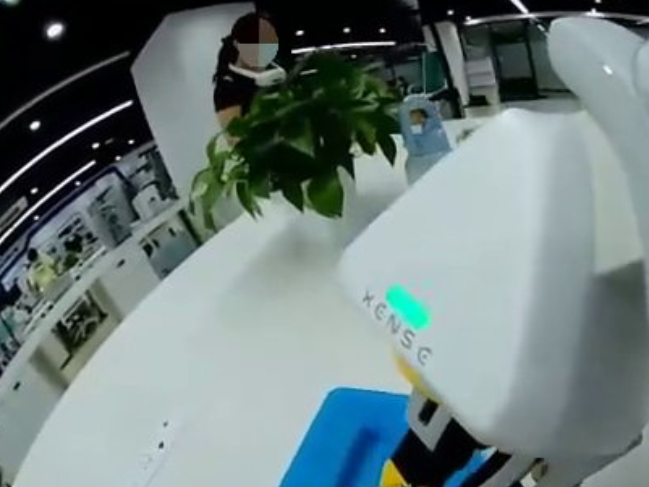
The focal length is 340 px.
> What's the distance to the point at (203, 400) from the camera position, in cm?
About 38.6 cm.
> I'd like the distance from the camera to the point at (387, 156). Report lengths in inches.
Around 22.7 in.
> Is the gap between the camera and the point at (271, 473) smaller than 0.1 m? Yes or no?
No.
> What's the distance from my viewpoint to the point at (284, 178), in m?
The point at (284, 178) sits about 0.530 m away.
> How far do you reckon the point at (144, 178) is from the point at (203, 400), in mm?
Estimated: 4394 mm.
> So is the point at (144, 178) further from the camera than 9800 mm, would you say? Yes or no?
No.
